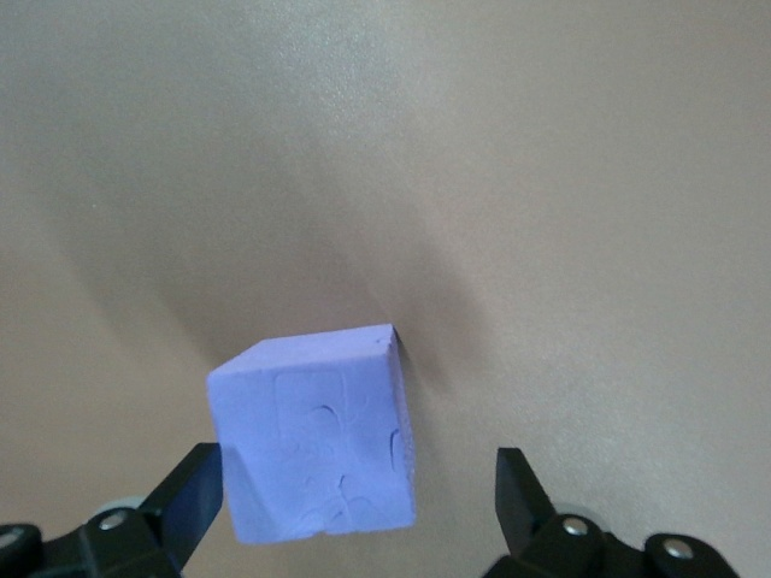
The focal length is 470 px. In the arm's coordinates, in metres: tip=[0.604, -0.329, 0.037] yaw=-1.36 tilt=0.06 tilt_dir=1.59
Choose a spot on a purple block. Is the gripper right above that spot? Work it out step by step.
Purple block: at (316, 438)
Where the gripper would land: (359, 470)
Error right in the image ≈ -0.009 m
Error up in the image ≈ 0.022 m
Image right, in the arm's axes = (cos(yaw), sin(yaw)) = (cos(-1.36), sin(-1.36)) = (0.209, -0.978)
Image up, in the arm's axes = (-sin(yaw), cos(yaw)) = (0.978, 0.209)
Move = error right * image right + error up * image up = -0.009 * (0.209, -0.978) + 0.022 * (0.978, 0.209) = (0.020, 0.013) m
New position = tip + move = (0.604, -0.329) + (0.020, 0.013) = (0.624, -0.316) m
Distance to move = sqrt(0.020^2 + 0.013^2) = 0.024 m
Lined up (within 0.02 m)? 0.024 >= 0.02, so no
